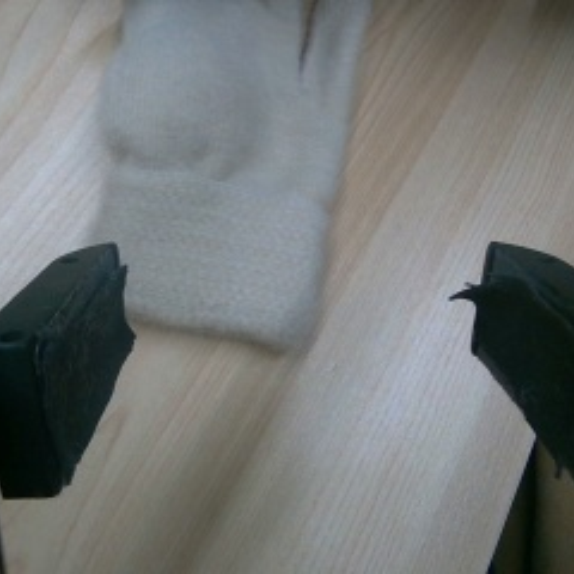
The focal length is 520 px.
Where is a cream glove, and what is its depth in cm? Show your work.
Position in the image: (230, 82)
Edge pixels: (103, 136), (334, 176)
Span in the image = √((334 - 103)² + (176 - 136)²) = 234 px
Actual span ≈ 8.1 cm
Depth = focal length × actual span / span in the image = 520 × 8.1 / 234 = 18.0 cm
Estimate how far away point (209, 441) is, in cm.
16.1
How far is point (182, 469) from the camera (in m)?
0.157
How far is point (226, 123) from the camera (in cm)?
17.4
